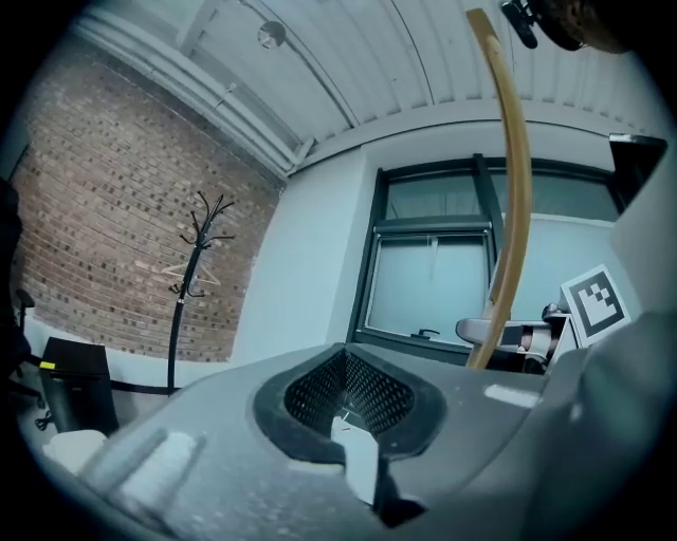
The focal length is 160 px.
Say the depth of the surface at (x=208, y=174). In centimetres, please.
108 centimetres
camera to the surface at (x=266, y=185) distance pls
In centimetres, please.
158 centimetres
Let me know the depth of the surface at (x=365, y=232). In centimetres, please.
118 centimetres
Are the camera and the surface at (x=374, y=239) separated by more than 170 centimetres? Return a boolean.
False
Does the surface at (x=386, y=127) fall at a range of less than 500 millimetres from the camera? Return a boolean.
False
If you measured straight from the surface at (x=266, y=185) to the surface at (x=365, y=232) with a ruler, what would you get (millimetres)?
1281 millimetres
